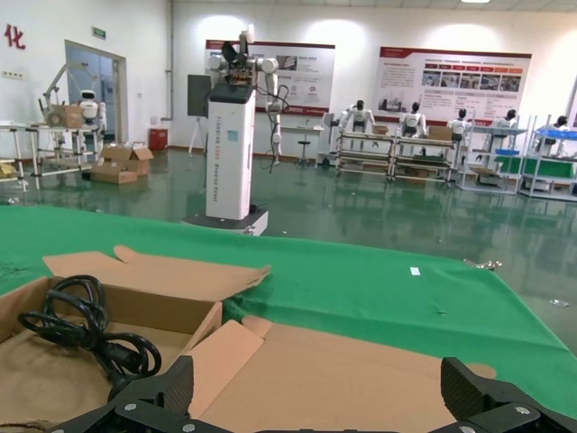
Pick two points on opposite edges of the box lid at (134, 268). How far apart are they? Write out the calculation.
Real size ≈ 30.9 cm
Edges: (48, 256), (253, 286)
Size in the image = √((253 - 48)² + (286 - 256)²) = 207 px
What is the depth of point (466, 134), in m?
5.79
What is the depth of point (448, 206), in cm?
451.8
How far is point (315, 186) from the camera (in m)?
5.05
